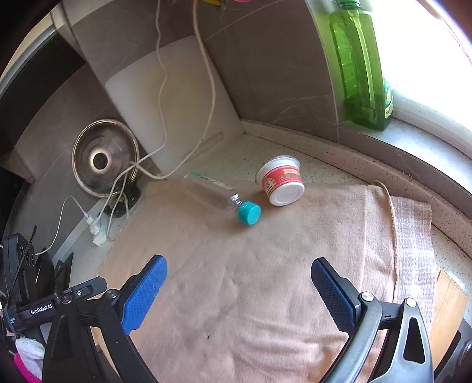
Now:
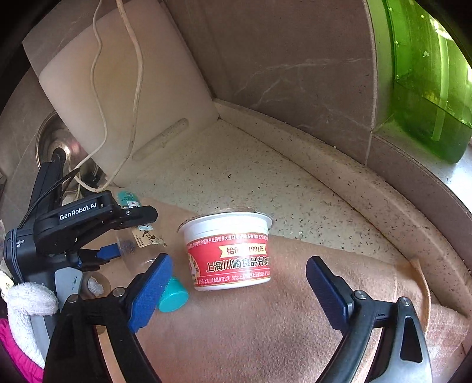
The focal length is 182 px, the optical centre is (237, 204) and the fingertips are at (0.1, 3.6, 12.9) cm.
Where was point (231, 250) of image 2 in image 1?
[288, 171]
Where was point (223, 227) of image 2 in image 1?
[283, 163]
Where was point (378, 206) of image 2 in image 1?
[348, 160]
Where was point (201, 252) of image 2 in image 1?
[275, 174]
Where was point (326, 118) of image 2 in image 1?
[316, 124]
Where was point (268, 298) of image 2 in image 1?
[304, 205]
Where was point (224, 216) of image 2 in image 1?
[283, 159]
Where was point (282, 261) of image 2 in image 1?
[306, 191]
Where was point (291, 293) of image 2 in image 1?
[315, 200]
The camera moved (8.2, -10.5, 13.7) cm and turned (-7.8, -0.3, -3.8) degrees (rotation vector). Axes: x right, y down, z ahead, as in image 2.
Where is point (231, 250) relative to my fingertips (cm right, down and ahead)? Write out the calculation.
Same point in image 1: (288, 171)
Lens distortion: small
Corrected for the turn = (288, 171) rotated by (7.8, 0.3, 3.8) degrees = (294, 148)
Disparity in y = 148 − 250 = -102 px
Pixels from centre = 148 − 204 = -56 px
Depth = (focal length × move down − pixels from centre × move ahead) / disparity = (182 × (-10.5) − (-56) × 13.7) / (-102) = (-1911 − (-767.2)) / (-102) = -1143.8 / (-102) = 11.2 cm
Right of the camera = (x − centre x) × depth / focal length = (231 − 237) × 11.2 / 182 = -0.4 cm
Down from the camera = (y − centre y) × depth / focal length = (250 − 204) × 11.2 / 182 = 2.8 cm
From the fingertips = (right, down, depth) − fingertips = (-0.4, 2.8, 11.2) − (0.1, 3.6, 12.9) = (-0.5, -0.8, -1.7) cm
Would closing now pinch that exact spot? maybe
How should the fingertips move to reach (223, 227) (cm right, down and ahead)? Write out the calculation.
Same point in image 1: (283, 163)
Lens distortion: small
Corrected for the turn = (283, 163) rotated by (7.8, 0.3, 3.8) degrees = (289, 139)
Disparity in y = 139 − 227 = -88 px
Pixels from centre = 139 − 204 = -65 px
Depth = (focal length × move down − pixels from centre × move ahead) / disparity = (182 × (-10.5) − (-65) × 13.7) / (-88) = (-1911 − (-890.5)) / (-88) = -1020.5 / (-88) = 11.6 cm
Right of the camera = (x − centre x) × depth / focal length = (223 − 237) × 11.6 / 182 = -0.9 cm
Down from the camera = (y − centre y) × depth / focal length = (227 − 204) × 11.6 / 182 = 1.5 cm
From the fingertips = (right, down, depth) − fingertips = (-0.9, 1.5, 11.6) − (0.1, 3.6, 12.9) = (-1.0, -2.1, -1.3) cm
Would closing now pinch that exact spot? no
